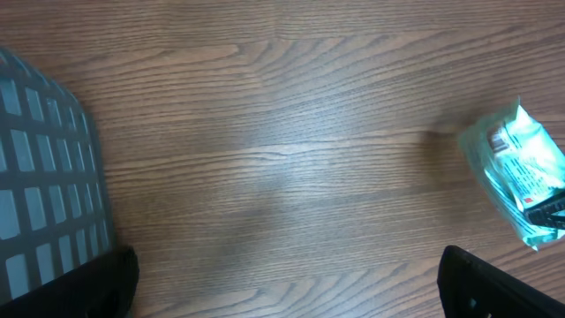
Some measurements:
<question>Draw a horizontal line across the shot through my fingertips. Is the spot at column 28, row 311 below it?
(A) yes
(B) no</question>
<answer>A</answer>
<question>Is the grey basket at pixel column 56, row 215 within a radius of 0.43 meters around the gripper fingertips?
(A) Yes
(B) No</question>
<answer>A</answer>
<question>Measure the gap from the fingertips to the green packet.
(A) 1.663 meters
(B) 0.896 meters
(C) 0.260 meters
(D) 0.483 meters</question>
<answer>C</answer>
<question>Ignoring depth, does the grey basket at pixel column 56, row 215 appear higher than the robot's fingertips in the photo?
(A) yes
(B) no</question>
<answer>A</answer>
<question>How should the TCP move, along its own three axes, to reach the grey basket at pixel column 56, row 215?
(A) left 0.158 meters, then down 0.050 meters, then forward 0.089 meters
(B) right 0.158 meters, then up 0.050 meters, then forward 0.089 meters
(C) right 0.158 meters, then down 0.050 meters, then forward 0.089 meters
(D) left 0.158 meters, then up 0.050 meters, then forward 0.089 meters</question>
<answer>A</answer>
